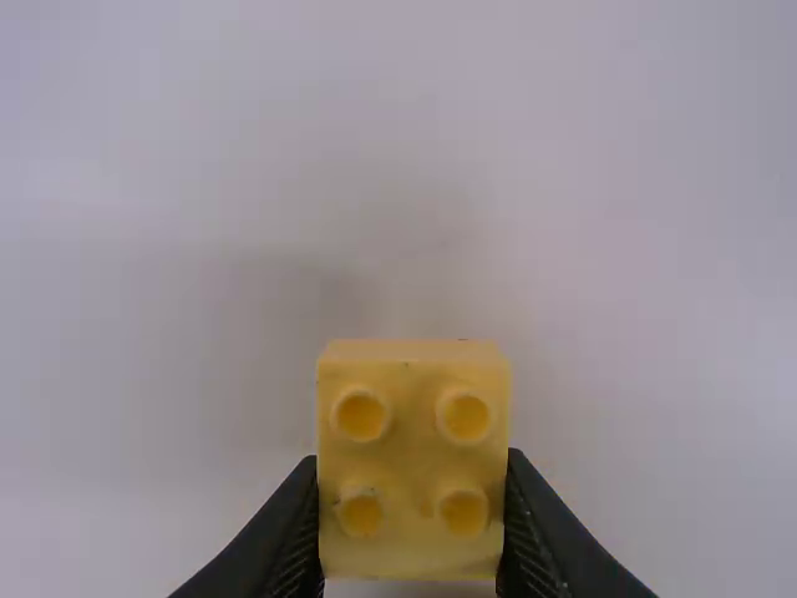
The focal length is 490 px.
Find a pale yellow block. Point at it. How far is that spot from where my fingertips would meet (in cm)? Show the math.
Where the fingertips would meet: pixel (411, 480), depth ≈ 9.5 cm
Pale yellow block: pixel (414, 411), depth ≈ 8.0 cm
Forward = object depth − fingertip depth = 8.0 − 9.5 = -1.5 cm
Right of the fingertips ≈ 0.0 cm
Down from the fingertips ≈ -1.7 cm
Distance = √(forward² + right² + down²) = √((-1.5)² + 0.0² + (-1.7)²) = 2.3 cm
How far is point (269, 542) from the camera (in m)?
0.06
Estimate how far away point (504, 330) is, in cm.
12.4
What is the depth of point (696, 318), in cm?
12.2
